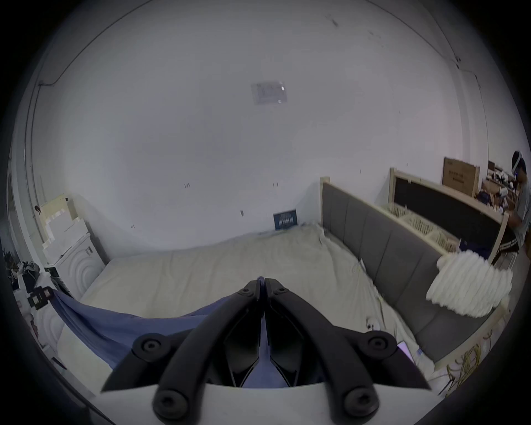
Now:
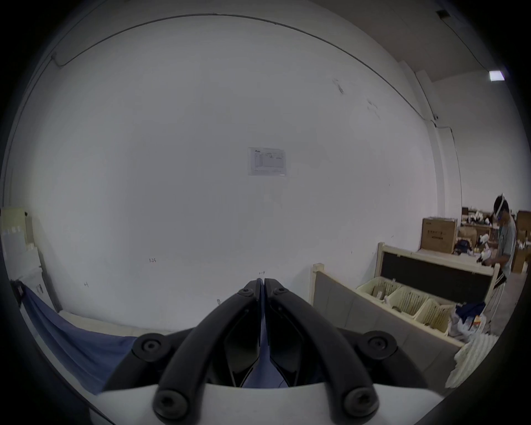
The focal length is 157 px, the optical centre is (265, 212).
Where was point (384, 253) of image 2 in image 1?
[396, 179]
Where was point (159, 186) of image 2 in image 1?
[184, 128]
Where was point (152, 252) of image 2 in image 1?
[186, 179]
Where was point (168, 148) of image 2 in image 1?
[186, 99]
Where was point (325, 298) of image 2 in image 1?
[330, 205]
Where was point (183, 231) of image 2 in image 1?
[209, 157]
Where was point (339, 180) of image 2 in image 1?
[341, 104]
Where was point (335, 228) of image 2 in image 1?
[340, 146]
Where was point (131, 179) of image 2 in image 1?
[161, 129]
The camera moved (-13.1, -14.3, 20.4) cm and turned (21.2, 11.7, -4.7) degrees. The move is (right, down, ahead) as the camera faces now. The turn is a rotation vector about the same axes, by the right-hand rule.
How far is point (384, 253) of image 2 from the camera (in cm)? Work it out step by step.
Match in image 1: (396, 179)
Lens distortion: too large to triangulate
Depth by eye ≈ 119.1 cm
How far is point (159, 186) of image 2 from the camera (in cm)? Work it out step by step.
Match in image 1: (184, 128)
Lens distortion: too large to triangulate
Depth by eye ≈ 67.7 cm
